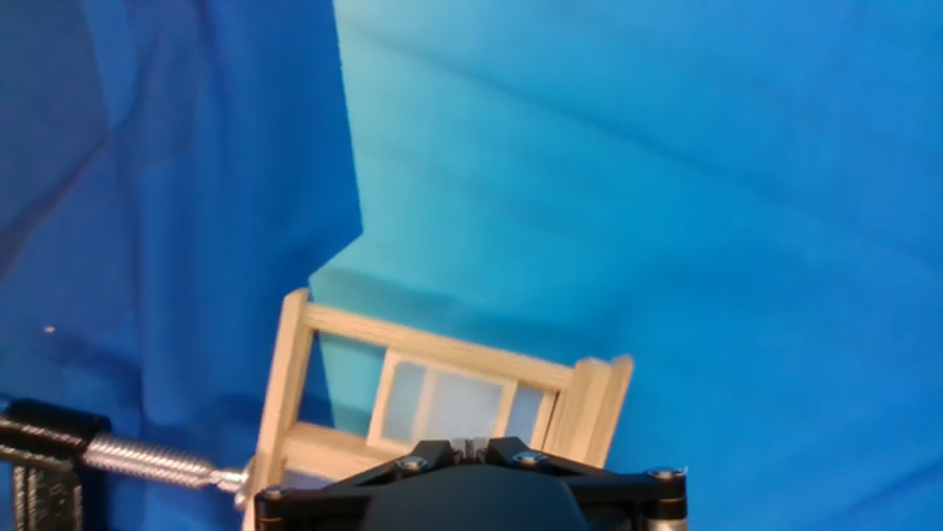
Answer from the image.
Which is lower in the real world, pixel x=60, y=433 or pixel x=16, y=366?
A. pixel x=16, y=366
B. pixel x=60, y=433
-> A
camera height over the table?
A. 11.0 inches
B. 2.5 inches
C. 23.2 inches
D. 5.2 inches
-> A
